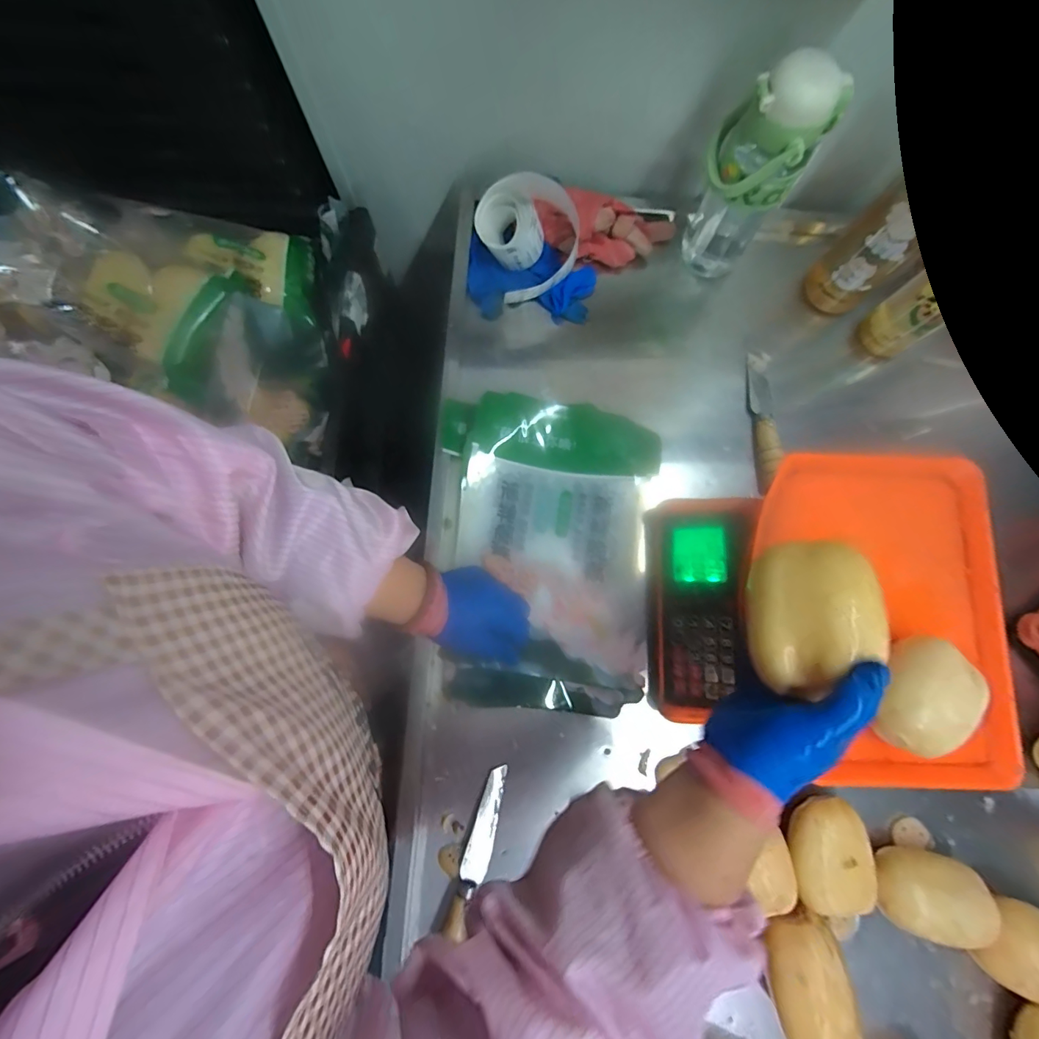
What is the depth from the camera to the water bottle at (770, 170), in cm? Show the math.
Opposite edges: (828, 53), (686, 264)
Physical size across the view ≈ 27.7 cm
Size in pixels = sqrt((828 - 686)^2 + (264 - 53)^2) = 254 px
Focal length ≈ 470 px
Depth = focal length * physical size / size in pixels = 470 * 27.7 / 254 = 51.3 cm
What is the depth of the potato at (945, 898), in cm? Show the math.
Opposite edges: (876, 875), (1001, 920)
Physical size across the view ≈ 13.1 cm
Size in pixels = sqrt((1001 - 876)^2 + (920 - 875)^2) = 133 px
Depth = focal length * physical size / size in pixels = 470 * 13.1 / 133 = 46.3 cm
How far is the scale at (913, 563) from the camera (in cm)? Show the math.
Opposite edges: (648, 622), (1005, 622)
Physical size across the view ≈ 35.8 cm
Size in pixels = 1005 - 648 = 357 px
Depth = focal length * physical size / size in pixels = 470 * 35.8 / 357 = 47.1 cm
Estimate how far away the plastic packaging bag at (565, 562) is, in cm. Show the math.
Opposite edges: (551, 403), (551, 710)
Physical size across the view ≈ 34.3 cm
Size in pixels = 710 - 403 = 307 px
Depth = focal length * physical size / size in pixels = 470 * 34.3 / 307 = 52.5 cm
